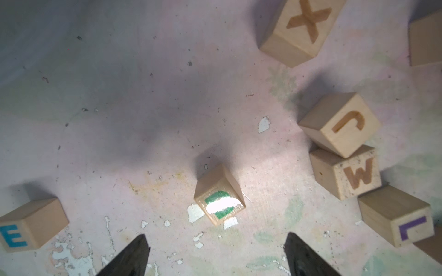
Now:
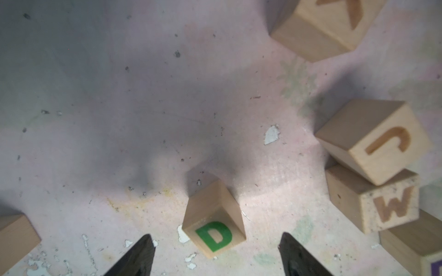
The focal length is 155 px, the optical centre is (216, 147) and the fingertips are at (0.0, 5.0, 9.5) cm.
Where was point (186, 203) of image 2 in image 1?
[195, 185]
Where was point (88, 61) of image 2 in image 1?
[121, 70]
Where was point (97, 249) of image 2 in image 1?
[117, 230]
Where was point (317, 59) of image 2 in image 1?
[294, 65]
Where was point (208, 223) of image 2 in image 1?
[216, 192]
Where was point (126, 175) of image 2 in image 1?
[145, 161]
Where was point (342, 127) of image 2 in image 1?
[317, 115]
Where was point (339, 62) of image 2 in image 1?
[312, 67]
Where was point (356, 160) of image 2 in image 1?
[326, 138]
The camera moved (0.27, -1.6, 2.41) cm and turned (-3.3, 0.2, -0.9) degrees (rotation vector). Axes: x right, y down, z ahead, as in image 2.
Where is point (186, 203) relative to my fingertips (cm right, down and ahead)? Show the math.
Match in image 1: (195, 185)
Lens distortion: small
Corrected for the turn = (195, 185) rotated by (3.3, -0.2, 0.9) degrees = (194, 175)
Shift in y = 175 - 203 = -28 px
Pixels from centre = 175 - 147 = 28 px
Depth = (focal length * move down - pixels from centre * move ahead) / shift = (155 * (-1.6) - 28 * 2.41) / (-28) = (-248 - 67.48) / (-28) = -315.48 / (-28) = 11.3 cm
Right of the camera: about -2.2 cm
Down from the camera: about 3.8 cm
From the fingertips = (right, down, depth) - fingertips = (-2.2, 3.8, 11.3) - (0.0, 5.0, 9.5) = (-2.2, -1.2, 1.8) cm
Between the fingers? no
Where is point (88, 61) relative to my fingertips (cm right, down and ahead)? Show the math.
Match in image 1: (121, 70)
Lens distortion: small
Corrected for the turn = (121, 70) rotated by (3.3, -0.2, 0.9) degrees = (119, 57)
Shift in x = 119 - 88 = 31 px
Pixels from centre = 119 - 216 = -97 px
Depth = (focal length * move right - pixels from centre * move ahead) / shift = (155 * 0.27 - (-97) * 2.41) / 31 = (41.85 - (-233.77)) / 31 = 275.62 / 31 = 8.9 cm
Right of the camera: about -7.3 cm
Down from the camera: about -4.6 cm
From the fingertips = (right, down, depth) - fingertips = (-7.3, -4.6, 8.9) - (0.0, 5.0, 9.5) = (-7.3, -9.6, -0.6) cm
Between the fingers? no
